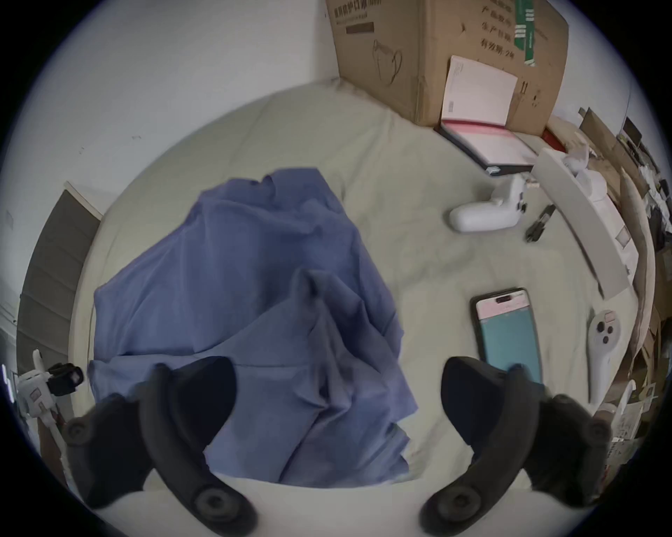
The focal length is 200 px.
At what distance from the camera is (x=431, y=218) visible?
212 millimetres

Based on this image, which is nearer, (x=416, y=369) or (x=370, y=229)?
(x=416, y=369)

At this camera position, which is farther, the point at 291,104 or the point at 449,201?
the point at 291,104

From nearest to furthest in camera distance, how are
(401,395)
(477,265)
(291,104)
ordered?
(401,395) < (477,265) < (291,104)

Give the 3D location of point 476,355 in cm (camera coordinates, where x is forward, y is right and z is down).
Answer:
(14.7, 13.4, 8.3)

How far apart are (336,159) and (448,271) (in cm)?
22.7

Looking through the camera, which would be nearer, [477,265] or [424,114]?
[477,265]

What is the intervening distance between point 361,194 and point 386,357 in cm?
19.0

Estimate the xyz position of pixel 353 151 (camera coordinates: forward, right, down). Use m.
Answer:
(0.281, 0.028, -0.188)

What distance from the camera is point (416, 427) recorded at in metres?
0.130

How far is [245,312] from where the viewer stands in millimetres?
183

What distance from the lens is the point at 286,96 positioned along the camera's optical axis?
49.7cm

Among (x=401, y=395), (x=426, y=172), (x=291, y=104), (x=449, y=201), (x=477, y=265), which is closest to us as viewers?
(x=401, y=395)

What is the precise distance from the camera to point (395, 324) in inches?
6.48

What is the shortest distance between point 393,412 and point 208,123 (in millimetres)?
1016

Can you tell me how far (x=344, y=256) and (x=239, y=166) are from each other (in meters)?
0.290

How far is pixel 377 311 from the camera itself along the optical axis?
0.170 metres

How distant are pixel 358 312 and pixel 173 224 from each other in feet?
1.197

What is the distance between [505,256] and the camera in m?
0.179

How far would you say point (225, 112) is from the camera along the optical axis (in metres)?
0.569

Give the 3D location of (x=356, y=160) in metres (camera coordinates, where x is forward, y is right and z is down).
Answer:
(0.269, 0.031, -0.162)

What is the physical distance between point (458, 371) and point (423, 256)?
0.444 ft

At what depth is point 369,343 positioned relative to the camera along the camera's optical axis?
0.514 ft
